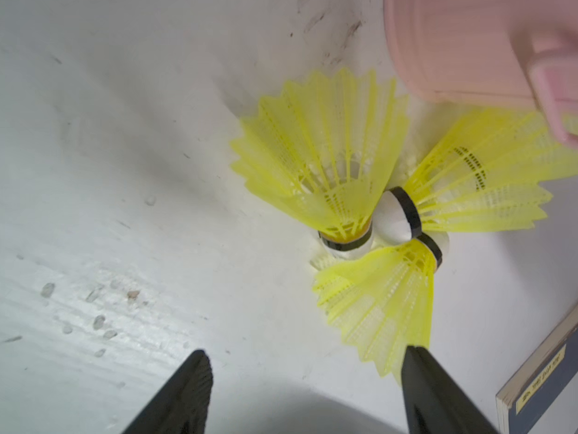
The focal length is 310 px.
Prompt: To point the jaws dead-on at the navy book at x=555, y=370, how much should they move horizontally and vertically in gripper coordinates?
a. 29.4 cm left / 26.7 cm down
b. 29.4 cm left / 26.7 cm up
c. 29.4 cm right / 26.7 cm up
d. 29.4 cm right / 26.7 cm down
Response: d. 29.4 cm right / 26.7 cm down

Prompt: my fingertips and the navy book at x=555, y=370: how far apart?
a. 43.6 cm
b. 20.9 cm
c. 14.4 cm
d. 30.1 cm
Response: a. 43.6 cm

